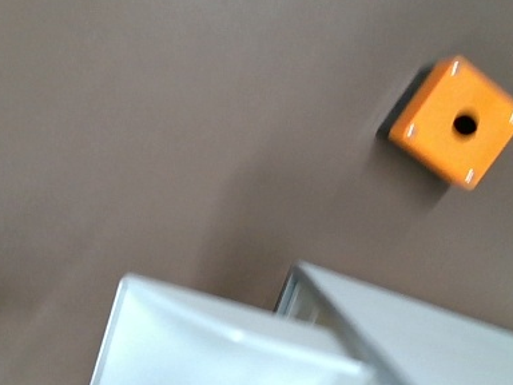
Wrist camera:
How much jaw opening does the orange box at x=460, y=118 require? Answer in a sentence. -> To grasp the orange box at x=460, y=118, the gripper must open about 8.3 cm.
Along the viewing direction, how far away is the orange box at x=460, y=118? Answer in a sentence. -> The z-distance from the camera to the orange box at x=460, y=118 is 41.2 cm.
